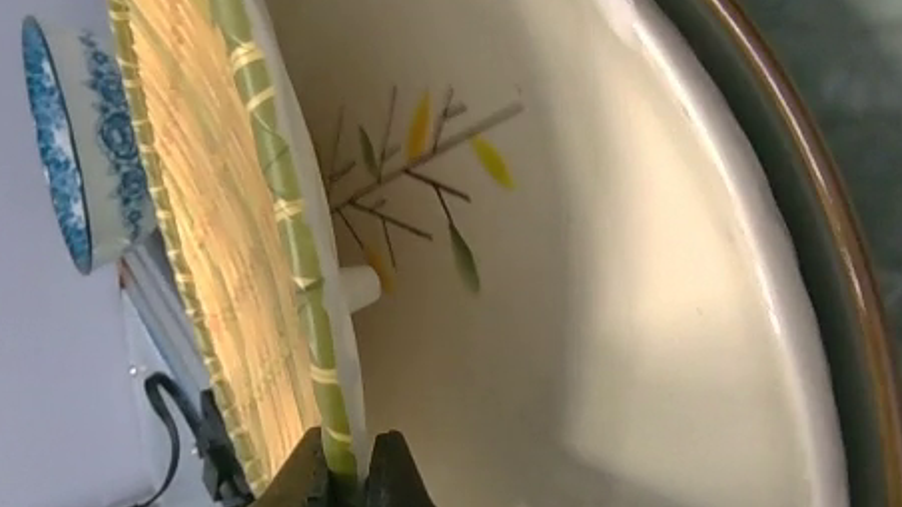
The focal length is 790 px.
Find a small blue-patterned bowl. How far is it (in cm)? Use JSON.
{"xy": [86, 146], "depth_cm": 32.2}
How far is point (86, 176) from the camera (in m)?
0.324
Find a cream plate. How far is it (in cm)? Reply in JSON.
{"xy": [593, 356], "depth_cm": 12.2}
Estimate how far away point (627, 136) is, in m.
0.103
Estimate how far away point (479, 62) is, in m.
0.127
